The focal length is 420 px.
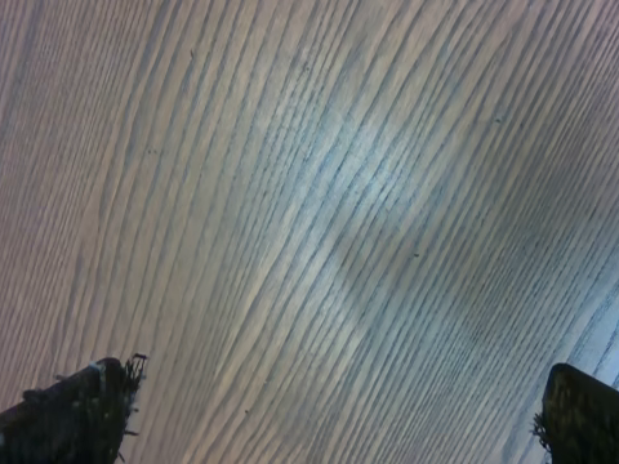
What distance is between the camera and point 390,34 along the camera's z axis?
8.38 inches

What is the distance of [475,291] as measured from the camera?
0.701ft

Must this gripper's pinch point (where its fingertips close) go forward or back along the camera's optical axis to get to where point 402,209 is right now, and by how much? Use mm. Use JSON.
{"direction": "forward", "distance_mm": 126}

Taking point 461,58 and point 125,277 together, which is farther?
point 125,277

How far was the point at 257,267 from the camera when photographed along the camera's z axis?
250 mm

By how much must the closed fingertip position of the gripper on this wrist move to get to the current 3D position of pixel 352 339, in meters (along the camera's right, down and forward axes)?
(0.017, 0.027, 0.142)

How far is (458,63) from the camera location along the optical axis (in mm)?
204

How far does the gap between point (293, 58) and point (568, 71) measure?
0.140 m

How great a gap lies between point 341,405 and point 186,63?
0.718ft

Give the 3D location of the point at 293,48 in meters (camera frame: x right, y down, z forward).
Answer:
(-0.008, -0.100, 0.229)

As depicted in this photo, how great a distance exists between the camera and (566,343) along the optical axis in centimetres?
20.3

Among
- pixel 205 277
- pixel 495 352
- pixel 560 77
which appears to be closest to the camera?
pixel 560 77

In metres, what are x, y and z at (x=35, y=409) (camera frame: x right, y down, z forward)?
(-0.045, 0.029, 0.073)

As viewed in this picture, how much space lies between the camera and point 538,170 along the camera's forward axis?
7.82 inches

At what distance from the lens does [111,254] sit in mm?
279

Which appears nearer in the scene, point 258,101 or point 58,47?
point 258,101

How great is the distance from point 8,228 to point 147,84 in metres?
0.146

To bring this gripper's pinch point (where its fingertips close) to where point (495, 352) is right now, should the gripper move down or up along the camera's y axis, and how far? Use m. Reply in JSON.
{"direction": "down", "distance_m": 0.029}

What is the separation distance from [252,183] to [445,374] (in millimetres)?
152

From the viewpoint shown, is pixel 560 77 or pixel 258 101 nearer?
pixel 560 77

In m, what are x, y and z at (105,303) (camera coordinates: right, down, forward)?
(-0.133, 0.047, 0.285)

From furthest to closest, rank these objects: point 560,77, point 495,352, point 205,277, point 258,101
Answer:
point 205,277 → point 258,101 → point 495,352 → point 560,77

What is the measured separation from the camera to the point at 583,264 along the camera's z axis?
0.645 feet

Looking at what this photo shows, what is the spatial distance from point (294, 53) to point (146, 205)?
12.9 cm

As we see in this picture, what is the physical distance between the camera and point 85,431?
0.259ft

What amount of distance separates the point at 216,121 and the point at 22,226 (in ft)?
0.527

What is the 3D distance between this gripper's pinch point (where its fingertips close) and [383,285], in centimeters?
13.8
